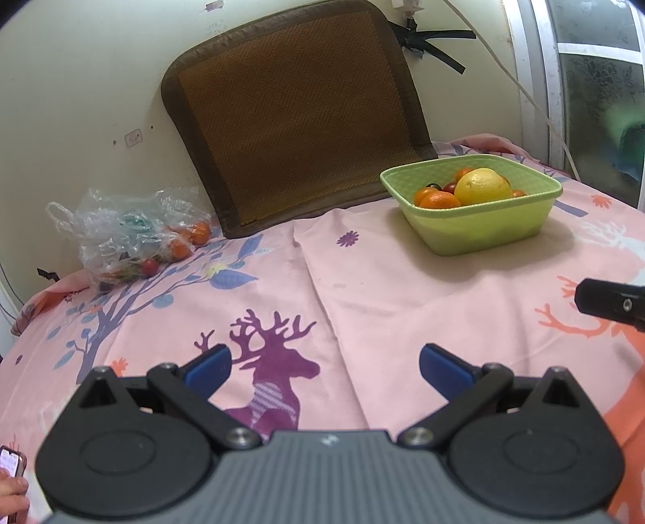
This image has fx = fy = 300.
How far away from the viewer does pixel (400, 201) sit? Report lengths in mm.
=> About 277 mm.
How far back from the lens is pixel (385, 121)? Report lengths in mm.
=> About 456 mm.
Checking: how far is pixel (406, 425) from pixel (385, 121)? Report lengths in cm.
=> About 47 cm.
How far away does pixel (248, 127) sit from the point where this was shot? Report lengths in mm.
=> About 427 mm.
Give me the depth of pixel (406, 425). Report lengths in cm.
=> About 15 cm.
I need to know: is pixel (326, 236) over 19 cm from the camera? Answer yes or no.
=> Yes.
